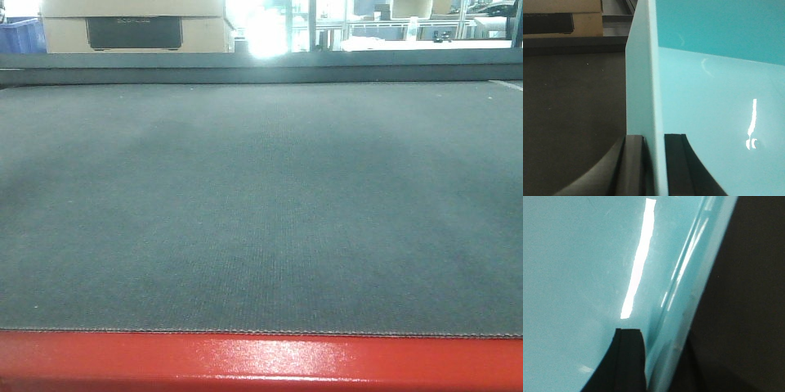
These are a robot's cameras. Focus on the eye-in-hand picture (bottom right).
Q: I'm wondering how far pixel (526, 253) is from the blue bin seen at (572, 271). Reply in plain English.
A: Straight line: 3.7 centimetres.
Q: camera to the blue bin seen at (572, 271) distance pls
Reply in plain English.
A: Maybe 16.7 centimetres.
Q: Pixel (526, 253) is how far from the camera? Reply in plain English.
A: Approximately 16.9 centimetres.
